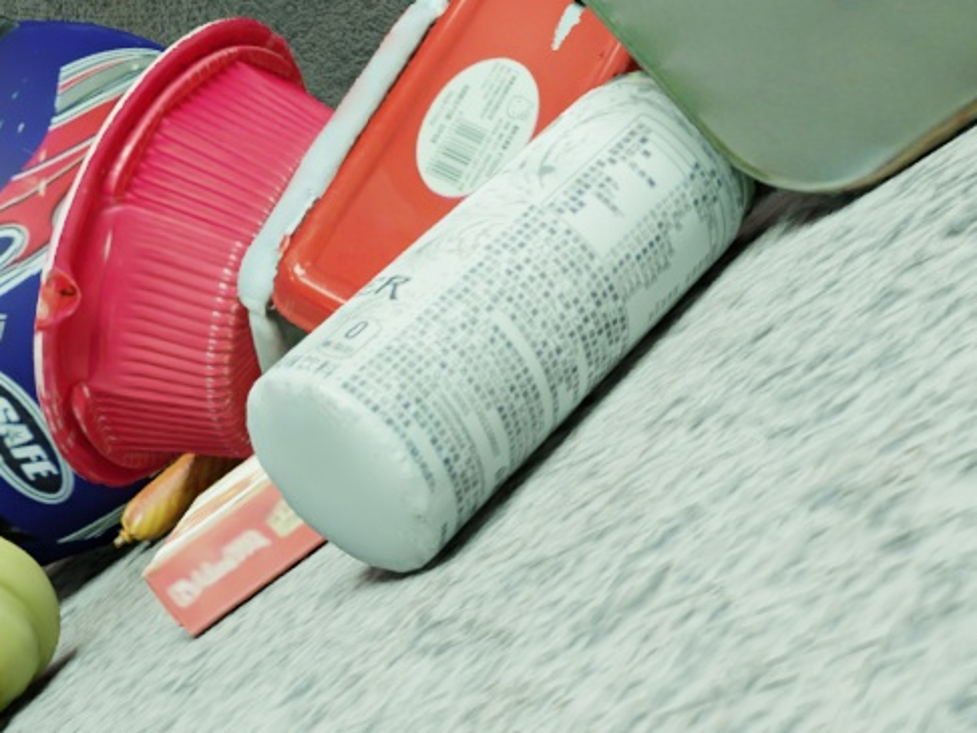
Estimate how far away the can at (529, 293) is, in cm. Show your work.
Endpoints: (299, 513), (705, 136)
True span ≈ 14.1 cm
Span in pixels = √((705 − 299)² + (513 − 136)²) = 554 px
Focal length ≈ 1840 px
Distance from the camera = focal length × true span ÷ span in pixels = 1840 × 14.1 ÷ 554 = 46.8 cm
